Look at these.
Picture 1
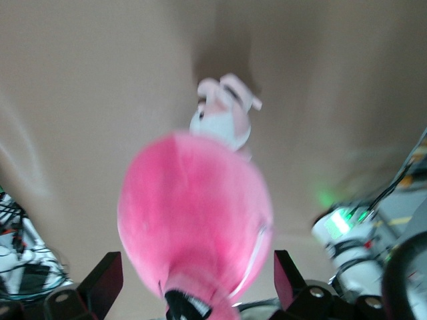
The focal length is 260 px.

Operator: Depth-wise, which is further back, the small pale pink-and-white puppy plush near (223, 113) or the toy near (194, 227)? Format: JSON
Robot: {"result": "small pale pink-and-white puppy plush"}
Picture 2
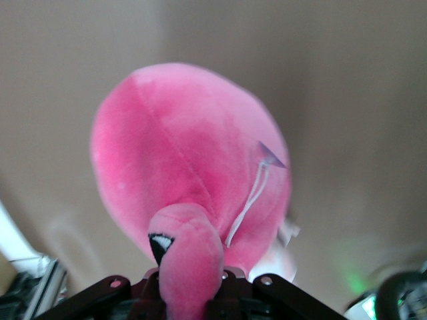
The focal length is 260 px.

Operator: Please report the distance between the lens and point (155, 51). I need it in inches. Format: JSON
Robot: {"result_in": 16.8}
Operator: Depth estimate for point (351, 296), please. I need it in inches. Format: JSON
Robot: {"result_in": 38.1}
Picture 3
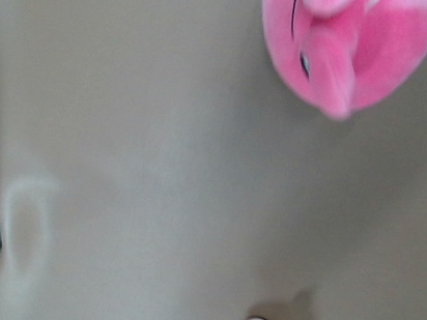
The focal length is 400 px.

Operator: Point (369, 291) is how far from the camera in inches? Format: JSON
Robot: {"result_in": 24.6}
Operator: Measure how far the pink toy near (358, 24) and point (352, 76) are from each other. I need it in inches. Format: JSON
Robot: {"result_in": 1.4}
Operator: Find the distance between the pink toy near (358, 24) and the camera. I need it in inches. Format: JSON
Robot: {"result_in": 11.3}
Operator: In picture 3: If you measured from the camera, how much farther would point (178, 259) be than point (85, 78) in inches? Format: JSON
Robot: {"result_in": 5.5}
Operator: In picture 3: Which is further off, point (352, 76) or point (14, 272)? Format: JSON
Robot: {"result": "point (14, 272)"}
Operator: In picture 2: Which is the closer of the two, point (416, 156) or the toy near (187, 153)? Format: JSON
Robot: {"result": "toy near (187, 153)"}
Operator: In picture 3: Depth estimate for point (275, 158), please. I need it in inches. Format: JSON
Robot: {"result_in": 21.1}
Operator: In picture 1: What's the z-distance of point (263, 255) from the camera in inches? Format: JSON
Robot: {"result_in": 8.1}
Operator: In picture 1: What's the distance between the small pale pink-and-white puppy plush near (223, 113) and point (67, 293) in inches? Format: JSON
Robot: {"result_in": 14.9}
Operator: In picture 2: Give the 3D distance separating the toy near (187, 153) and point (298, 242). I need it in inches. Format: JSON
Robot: {"result_in": 27.5}
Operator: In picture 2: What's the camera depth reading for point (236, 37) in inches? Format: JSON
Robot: {"result_in": 17.0}
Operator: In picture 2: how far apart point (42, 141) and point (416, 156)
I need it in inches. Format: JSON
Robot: {"result_in": 33.1}
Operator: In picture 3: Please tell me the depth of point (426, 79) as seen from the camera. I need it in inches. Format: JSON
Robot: {"result_in": 17.5}
